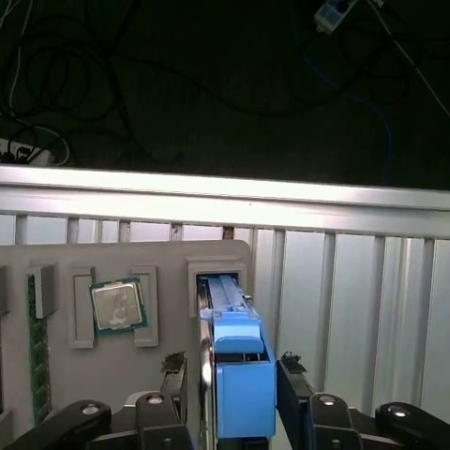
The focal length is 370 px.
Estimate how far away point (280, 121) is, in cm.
109.4
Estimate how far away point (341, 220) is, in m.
0.287
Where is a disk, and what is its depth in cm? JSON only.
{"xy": [242, 394], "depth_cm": 13.0}
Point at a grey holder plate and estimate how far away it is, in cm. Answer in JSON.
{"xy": [18, 259], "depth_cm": 27.2}
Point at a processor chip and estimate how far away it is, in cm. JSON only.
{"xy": [117, 306], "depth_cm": 26.6}
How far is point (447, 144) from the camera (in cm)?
111.0
